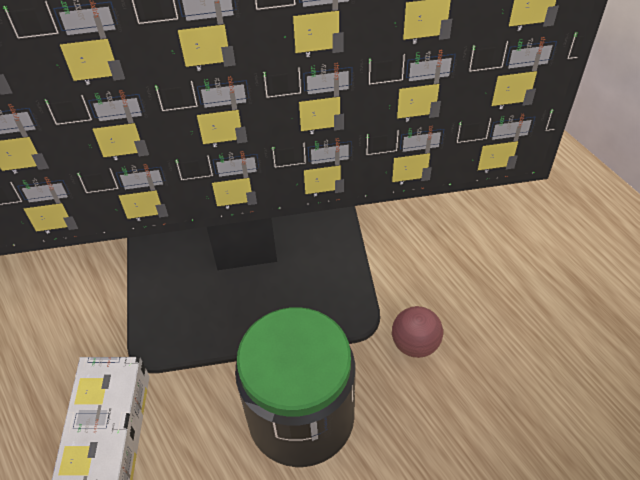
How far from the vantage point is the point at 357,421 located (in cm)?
59.1

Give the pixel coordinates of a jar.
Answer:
(297, 386)

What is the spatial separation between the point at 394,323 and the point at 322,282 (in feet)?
0.274

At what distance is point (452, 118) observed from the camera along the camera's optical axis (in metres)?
0.544

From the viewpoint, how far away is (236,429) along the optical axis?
59.0cm

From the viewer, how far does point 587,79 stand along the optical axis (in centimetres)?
89.4

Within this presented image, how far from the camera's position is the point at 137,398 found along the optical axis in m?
0.582

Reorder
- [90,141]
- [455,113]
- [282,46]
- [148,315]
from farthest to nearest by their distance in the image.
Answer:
[148,315] → [455,113] → [90,141] → [282,46]

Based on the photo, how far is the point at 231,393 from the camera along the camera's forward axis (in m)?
0.608

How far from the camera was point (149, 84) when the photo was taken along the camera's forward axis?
47.5cm

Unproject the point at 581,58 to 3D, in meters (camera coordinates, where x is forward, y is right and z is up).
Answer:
(0.517, 0.184, 0.128)

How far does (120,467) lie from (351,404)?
175 millimetres

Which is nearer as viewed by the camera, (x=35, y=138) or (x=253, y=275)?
(x=35, y=138)

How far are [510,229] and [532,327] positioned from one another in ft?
0.350

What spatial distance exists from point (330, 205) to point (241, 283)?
4.65 inches

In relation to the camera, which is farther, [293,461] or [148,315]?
[148,315]

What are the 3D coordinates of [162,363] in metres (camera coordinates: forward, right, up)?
(0.615, -0.132, -0.103)

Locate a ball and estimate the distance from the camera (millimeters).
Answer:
(417, 332), 592 millimeters

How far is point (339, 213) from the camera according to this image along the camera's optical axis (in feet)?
2.312
